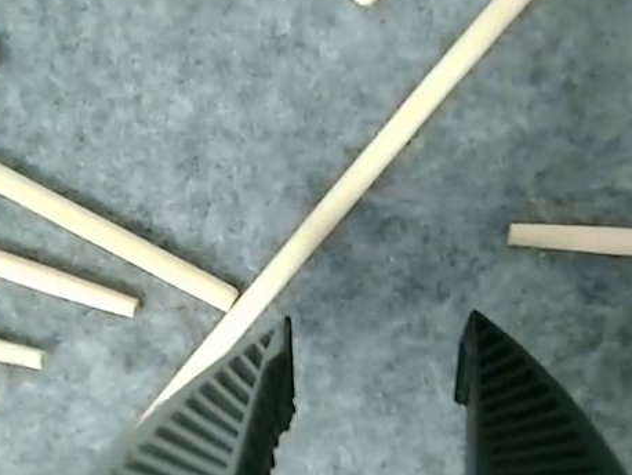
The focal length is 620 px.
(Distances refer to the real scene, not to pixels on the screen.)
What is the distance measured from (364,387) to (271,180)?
0.051m

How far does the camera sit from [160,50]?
136 mm

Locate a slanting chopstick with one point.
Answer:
(385,151)

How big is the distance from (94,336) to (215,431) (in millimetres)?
62

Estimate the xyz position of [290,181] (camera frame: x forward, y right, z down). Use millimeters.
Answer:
(136, -5, -12)

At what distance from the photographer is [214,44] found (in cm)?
13.5

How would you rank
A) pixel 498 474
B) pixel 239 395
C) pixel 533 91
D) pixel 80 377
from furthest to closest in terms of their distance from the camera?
pixel 80 377 → pixel 533 91 → pixel 239 395 → pixel 498 474

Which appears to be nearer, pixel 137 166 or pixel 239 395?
pixel 239 395

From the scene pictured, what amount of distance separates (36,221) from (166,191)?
0.031 m

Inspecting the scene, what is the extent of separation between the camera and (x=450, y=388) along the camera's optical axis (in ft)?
0.451

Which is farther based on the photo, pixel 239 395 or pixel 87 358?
pixel 87 358

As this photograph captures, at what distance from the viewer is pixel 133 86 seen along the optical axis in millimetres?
138

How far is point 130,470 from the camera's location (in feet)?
0.291

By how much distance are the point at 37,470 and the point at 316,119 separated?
10.7 centimetres

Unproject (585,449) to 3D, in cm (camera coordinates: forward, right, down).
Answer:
(8.7, 3.9, 3.1)

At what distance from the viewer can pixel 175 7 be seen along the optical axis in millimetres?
135

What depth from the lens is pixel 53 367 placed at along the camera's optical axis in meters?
0.149

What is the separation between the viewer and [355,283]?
13.7 centimetres
